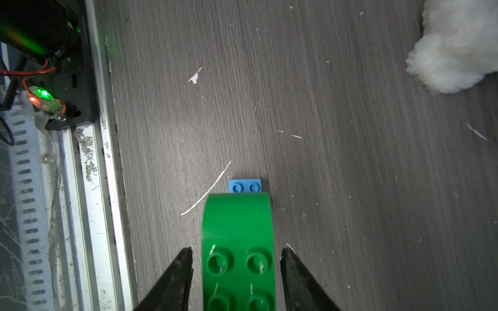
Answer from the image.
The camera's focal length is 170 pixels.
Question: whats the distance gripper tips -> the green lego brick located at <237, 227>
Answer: Around 2.9 cm to the green lego brick located at <237, 227>.

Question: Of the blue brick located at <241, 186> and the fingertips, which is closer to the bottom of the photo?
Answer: The fingertips are closer to the bottom edge than the blue brick located at <241, 186>.

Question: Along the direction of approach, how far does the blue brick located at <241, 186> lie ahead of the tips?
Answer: About 7.8 cm along the axis.

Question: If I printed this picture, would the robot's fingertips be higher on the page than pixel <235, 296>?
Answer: Yes.

